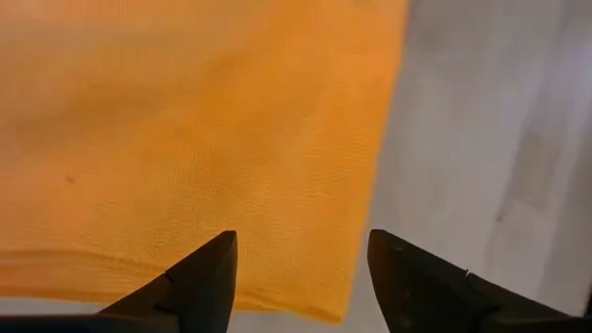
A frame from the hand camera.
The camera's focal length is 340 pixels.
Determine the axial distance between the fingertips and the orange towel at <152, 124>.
About 5cm along the axis.
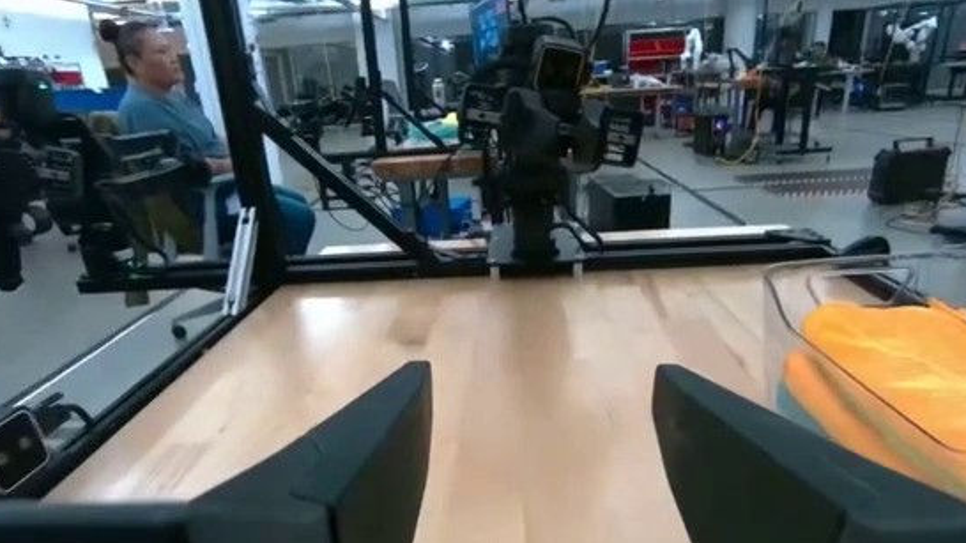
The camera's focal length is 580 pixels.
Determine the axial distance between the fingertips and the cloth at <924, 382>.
About 16cm along the axis.
